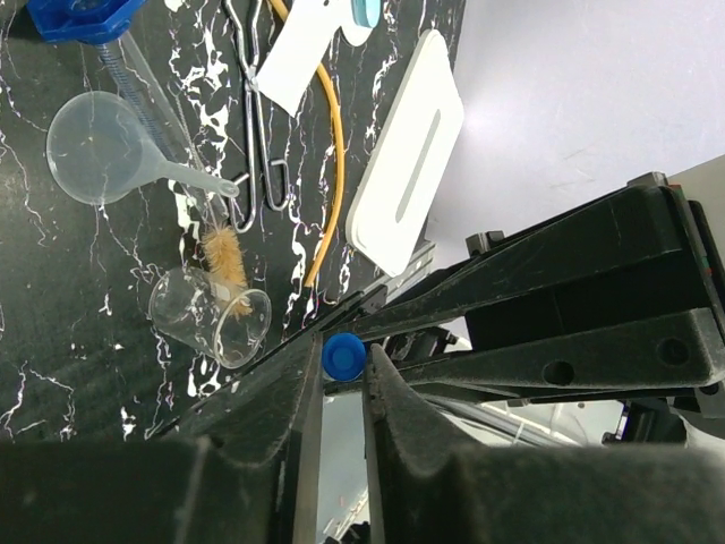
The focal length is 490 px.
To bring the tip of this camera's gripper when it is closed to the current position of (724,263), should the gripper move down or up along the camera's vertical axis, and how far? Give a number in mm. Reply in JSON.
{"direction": "up", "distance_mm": 22}

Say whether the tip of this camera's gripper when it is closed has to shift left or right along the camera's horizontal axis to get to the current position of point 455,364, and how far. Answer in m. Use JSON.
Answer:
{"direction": "right", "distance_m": 0.038}

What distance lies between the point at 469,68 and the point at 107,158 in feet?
2.02

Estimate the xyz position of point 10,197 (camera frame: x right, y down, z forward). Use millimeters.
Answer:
(-178, -38, 241)

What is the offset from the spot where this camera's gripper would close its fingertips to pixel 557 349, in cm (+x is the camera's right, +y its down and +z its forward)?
(7.0, 0.6, 1.0)

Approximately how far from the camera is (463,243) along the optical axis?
857mm

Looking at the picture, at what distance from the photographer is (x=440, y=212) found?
2.815 feet

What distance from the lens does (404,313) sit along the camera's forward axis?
0.18 metres

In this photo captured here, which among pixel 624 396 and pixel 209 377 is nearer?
pixel 624 396

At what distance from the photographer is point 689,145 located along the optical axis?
25.97 inches

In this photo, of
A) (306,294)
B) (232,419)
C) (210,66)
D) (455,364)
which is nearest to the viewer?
(232,419)

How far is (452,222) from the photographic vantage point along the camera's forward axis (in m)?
0.85

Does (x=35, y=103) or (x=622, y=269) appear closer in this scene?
(x=622, y=269)

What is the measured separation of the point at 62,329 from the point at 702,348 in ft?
1.03

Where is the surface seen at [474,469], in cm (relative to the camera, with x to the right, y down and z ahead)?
(0.8, 1.4, 3.5)

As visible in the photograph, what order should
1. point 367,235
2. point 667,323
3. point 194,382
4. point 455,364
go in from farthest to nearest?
point 367,235 > point 194,382 > point 455,364 > point 667,323

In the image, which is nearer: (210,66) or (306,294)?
(210,66)

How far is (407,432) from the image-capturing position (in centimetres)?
7.3

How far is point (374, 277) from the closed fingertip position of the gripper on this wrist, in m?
0.56

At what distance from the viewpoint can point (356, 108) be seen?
51.6cm

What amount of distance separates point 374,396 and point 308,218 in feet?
1.38

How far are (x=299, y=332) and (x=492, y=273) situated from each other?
0.41 meters

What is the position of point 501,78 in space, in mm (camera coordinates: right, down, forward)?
(207, -288, 737)

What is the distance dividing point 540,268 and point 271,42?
301mm

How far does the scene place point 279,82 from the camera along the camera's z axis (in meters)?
0.39

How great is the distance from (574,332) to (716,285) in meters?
0.04

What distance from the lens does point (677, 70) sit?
0.64 meters
